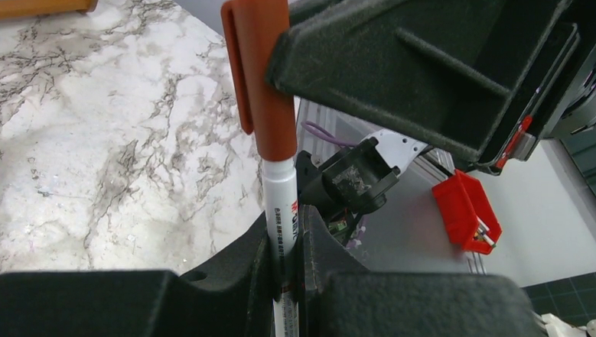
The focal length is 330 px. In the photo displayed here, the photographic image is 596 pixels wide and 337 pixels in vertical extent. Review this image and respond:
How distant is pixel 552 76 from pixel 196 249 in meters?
0.35

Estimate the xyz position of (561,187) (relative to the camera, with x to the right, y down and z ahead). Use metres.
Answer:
(1.634, 0.118, 2.000)

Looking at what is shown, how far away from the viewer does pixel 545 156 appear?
214.1 cm

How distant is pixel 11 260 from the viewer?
0.27 metres

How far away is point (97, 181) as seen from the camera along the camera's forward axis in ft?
1.11

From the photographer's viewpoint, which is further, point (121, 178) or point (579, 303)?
point (579, 303)

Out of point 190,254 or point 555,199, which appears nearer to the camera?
point 190,254

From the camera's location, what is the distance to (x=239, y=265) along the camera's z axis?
0.265 ft

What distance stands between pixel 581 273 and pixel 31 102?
2.38 meters

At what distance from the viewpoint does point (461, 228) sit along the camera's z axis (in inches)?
28.78

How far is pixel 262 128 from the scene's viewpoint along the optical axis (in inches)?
3.28

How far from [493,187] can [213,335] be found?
2.66m

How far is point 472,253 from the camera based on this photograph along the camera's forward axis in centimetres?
79.3

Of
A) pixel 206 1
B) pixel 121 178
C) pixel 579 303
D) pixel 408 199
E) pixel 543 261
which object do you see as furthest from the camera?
pixel 543 261

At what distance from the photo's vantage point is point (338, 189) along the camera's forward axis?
430 mm

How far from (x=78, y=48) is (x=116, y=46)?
47mm

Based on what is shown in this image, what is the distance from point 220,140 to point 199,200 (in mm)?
104

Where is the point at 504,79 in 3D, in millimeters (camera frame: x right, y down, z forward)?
(67, -29, 105)

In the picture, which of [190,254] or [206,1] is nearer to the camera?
[190,254]

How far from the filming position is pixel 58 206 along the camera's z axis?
30.6cm

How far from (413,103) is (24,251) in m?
0.33

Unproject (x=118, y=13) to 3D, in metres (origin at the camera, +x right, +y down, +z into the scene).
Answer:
(-0.252, -0.218, 0.469)

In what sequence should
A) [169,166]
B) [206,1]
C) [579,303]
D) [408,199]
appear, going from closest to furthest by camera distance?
[169,166] → [206,1] → [408,199] → [579,303]
